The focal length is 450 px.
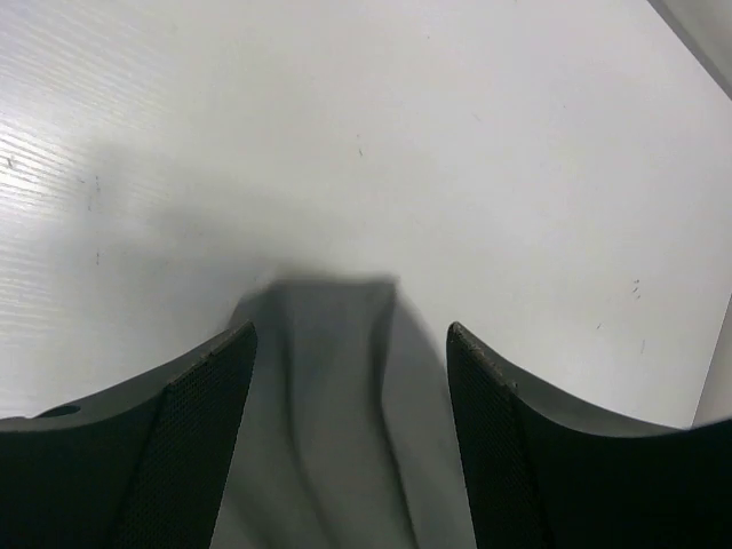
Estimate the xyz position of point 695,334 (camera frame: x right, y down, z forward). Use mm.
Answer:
(505, 85, 680)

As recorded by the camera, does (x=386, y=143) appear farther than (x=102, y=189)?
Yes

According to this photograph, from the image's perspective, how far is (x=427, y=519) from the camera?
1.417 feet

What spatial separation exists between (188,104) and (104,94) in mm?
44

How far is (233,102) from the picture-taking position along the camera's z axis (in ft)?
0.922

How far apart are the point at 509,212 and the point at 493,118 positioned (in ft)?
0.286

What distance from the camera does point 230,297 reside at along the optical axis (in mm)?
299

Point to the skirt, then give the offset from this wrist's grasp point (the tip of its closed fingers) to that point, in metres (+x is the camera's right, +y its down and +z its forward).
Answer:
[332,389], offset (-0.020, 0.070, 0.202)

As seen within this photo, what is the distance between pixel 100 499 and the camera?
64mm

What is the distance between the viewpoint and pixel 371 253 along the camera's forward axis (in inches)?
13.81

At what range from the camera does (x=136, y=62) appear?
0.823ft

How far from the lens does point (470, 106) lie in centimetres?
38.0

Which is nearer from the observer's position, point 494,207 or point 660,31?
point 494,207

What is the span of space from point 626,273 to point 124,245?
0.546 metres

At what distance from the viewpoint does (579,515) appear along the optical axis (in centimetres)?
6.0

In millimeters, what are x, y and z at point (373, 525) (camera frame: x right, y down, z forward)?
(6, 216, 391)

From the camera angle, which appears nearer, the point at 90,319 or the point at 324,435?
the point at 90,319

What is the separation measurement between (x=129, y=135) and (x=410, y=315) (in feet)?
0.791
